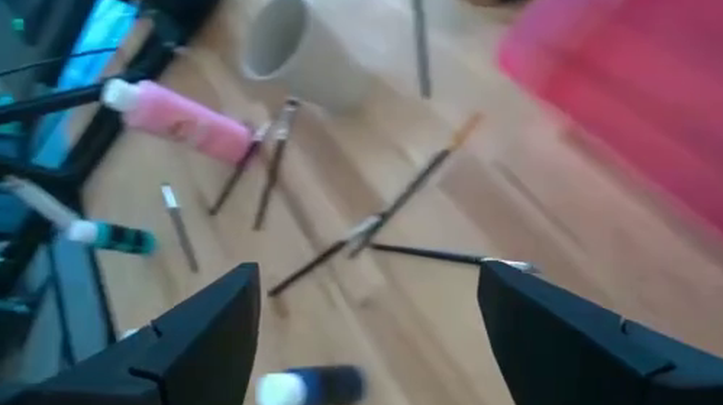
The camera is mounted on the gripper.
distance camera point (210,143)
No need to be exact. Roughly 20 inches
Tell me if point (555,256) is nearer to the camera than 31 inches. Yes
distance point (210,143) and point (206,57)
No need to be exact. Roughly 8 inches
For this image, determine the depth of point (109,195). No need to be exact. Roughly 28 inches
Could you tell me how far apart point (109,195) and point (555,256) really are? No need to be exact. Roughly 25 inches
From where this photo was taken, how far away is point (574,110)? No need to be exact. Roughly 14 inches
